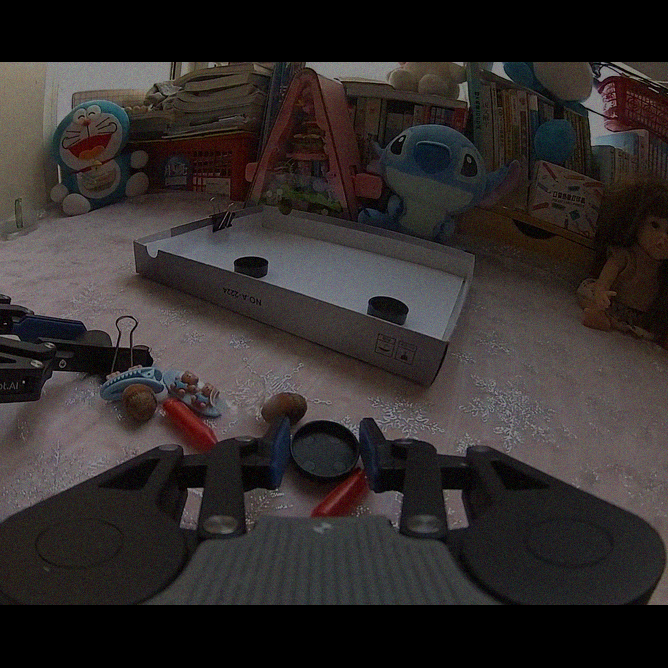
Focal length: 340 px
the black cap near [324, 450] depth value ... 151 millimetres.
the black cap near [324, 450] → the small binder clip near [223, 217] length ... 350 millimetres.
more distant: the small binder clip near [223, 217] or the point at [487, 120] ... The point at [487, 120].
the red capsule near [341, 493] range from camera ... 144 millimetres.
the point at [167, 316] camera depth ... 259 millimetres.
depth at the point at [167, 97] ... 603 millimetres.
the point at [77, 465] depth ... 133 millimetres.
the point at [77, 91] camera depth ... 482 millimetres.
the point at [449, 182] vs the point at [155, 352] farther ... The point at [449, 182].
